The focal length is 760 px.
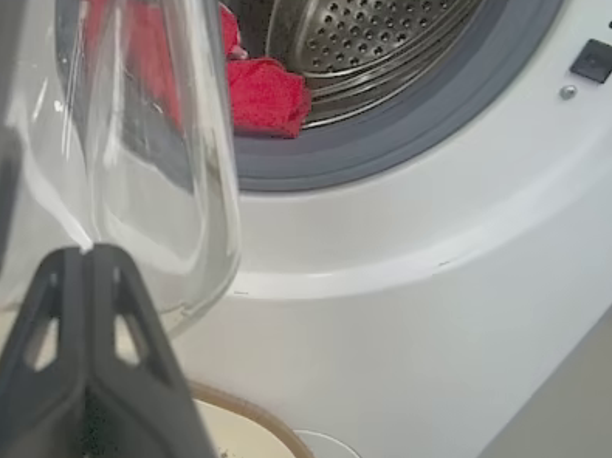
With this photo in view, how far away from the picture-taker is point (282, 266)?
548 millimetres

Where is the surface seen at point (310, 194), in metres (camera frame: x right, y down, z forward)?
(0.002, -0.023, 0.523)

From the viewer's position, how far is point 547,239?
0.517 metres

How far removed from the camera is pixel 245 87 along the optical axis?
539mm

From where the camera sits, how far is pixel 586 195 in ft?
1.647

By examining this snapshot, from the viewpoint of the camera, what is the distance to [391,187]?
51.9 centimetres

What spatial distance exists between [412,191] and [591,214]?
0.325 ft

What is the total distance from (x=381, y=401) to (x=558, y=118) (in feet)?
0.765

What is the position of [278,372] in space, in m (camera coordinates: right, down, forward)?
(-0.022, 0.105, 0.581)

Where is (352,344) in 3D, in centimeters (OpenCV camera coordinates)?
(2.9, 8.0, 56.4)

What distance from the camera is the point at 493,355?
1.860 feet

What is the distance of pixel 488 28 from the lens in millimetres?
465

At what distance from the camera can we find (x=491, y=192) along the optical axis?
518mm

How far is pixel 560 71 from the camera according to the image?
0.478 m
